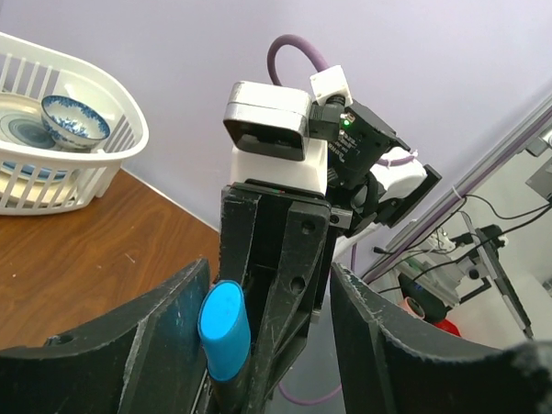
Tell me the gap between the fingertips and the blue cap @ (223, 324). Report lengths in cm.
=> 3.0 cm
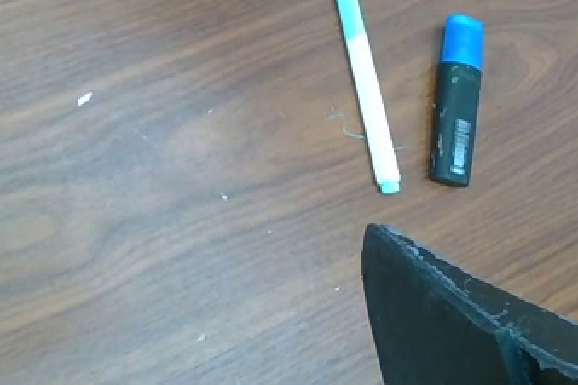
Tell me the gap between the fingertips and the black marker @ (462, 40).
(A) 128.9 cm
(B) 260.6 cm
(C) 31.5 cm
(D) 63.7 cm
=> C
